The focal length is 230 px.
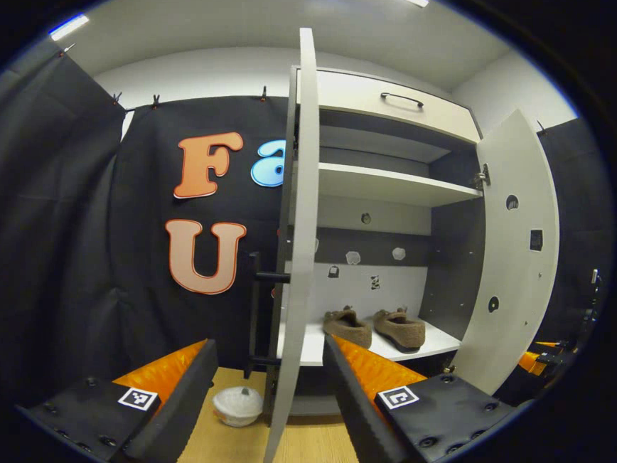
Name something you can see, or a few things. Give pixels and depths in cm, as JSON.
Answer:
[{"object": "shoe cabinet", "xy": [384, 185], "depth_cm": 55.2}]

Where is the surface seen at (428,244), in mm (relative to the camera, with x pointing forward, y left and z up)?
(746, -442, -47)

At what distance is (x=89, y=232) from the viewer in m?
0.558

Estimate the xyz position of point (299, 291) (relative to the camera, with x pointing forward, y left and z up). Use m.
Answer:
(0.159, 0.005, -0.049)

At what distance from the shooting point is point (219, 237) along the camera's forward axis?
774mm

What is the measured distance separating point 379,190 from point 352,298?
392 millimetres

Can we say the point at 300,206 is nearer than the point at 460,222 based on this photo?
Yes

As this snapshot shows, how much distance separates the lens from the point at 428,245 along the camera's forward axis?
0.745m

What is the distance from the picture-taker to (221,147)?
803 mm

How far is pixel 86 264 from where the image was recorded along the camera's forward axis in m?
0.532

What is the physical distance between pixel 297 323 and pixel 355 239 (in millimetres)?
592

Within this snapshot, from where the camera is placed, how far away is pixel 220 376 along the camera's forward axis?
70.1 centimetres

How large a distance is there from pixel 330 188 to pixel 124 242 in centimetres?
80.2

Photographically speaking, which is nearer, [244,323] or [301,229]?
[301,229]

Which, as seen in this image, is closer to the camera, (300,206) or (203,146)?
(300,206)

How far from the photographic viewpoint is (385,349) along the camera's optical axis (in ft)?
1.593

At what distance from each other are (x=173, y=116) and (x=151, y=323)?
1.069m

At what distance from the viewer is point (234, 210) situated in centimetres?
78.9
